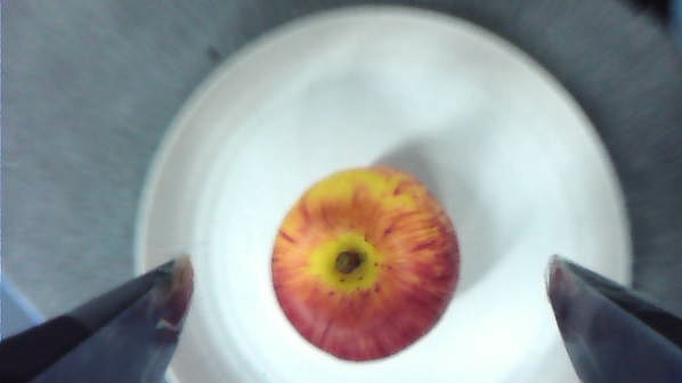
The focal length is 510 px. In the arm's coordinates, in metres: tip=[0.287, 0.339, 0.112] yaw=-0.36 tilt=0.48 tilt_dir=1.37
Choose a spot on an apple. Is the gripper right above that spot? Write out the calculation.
Apple: at (365, 262)
Spot straight below the gripper: (380, 261)
Error right in the picture: about -0.005 m
Error up in the picture: about 0.000 m
Picture right, in the arm's axes = (cos(yaw), sin(yaw)) = (cos(-0.36), sin(-0.36)) = (0.936, -0.352)
Picture up, in the arm's axes = (-sin(yaw), cos(yaw)) = (0.352, 0.936)
Move = error right * picture right + error up * picture up = -0.005 * (0.936, -0.352) + 0.000 * (0.352, 0.936) = (-0.005, 0.002) m
New position = tip + move = (0.287, 0.339) + (-0.005, 0.002) = (0.282, 0.341) m
Distance to move = sqrt((-0.005)^2 + 0.002^2) = 0.005 m
Lined up (within 0.02 m)? 0.005 < 0.02, so yes
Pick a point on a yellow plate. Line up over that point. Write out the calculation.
Yellow plate: at (252, 127)
Spot straight below the gripper: (380, 261)
Error right in the picture: about -0.065 m
Error up in the picture: about 0.057 m
Picture right, in the arm's axes = (cos(yaw), sin(yaw)) = (cos(-0.36), sin(-0.36)) = (0.936, -0.352)
Picture up, in the arm's axes = (-sin(yaw), cos(yaw)) = (0.352, 0.936)
Move = error right * picture right + error up * picture up = -0.065 * (0.936, -0.352) + 0.057 * (0.352, 0.936) = (-0.041, 0.076) m
New position = tip + move = (0.287, 0.339) + (-0.041, 0.076) = (0.246, 0.415) m
Distance to move = sqrt((-0.041)^2 + 0.076^2) = 0.086 m
Already lined up (within 0.02 m)? 0.086 >= 0.02, so no
